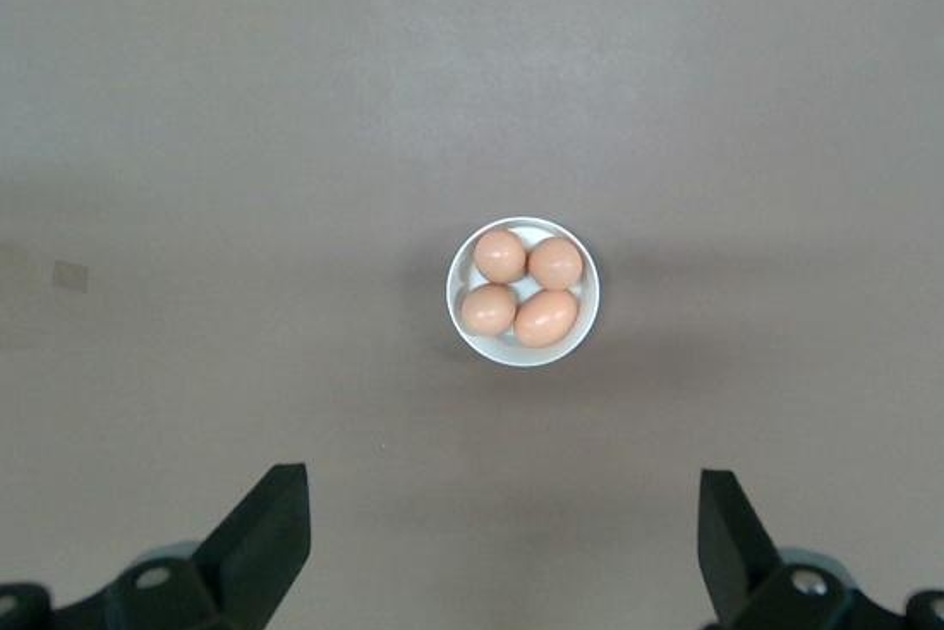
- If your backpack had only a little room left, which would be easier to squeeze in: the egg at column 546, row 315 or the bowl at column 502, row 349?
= the egg
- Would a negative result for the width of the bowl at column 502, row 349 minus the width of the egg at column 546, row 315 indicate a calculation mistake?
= yes
